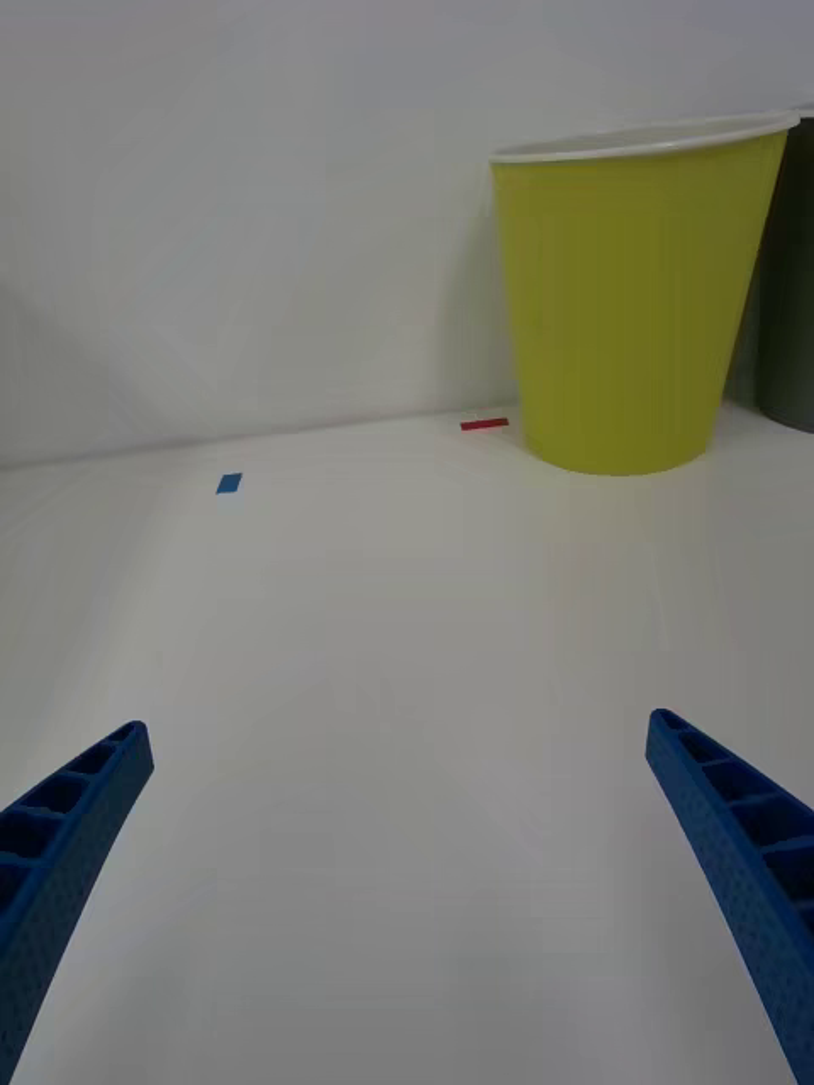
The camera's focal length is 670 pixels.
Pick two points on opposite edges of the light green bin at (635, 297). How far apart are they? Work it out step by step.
Actual span ≈ 27.5 cm
Opposite edges: (641, 131), (685, 462)
Apparent span = √((685 − 641)² + (462 − 131)²) = 334 px
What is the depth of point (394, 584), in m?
0.442
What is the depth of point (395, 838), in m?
0.277
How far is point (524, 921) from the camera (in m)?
0.239
